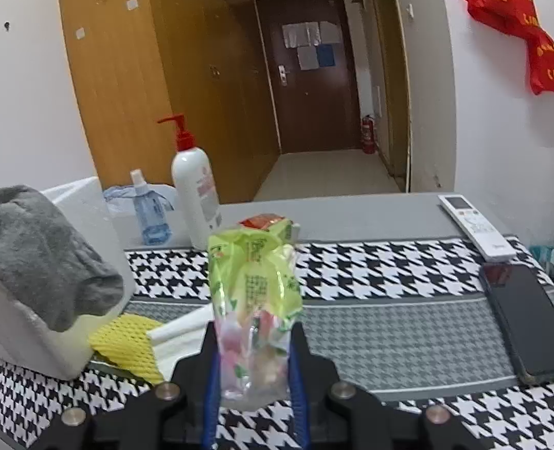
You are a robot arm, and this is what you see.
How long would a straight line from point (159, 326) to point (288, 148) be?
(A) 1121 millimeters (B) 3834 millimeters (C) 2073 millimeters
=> B
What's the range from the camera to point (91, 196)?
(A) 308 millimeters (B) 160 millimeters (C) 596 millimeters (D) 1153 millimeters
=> A
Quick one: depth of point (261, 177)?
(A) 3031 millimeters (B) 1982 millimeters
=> A
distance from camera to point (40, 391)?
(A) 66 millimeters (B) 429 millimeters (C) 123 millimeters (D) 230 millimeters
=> D
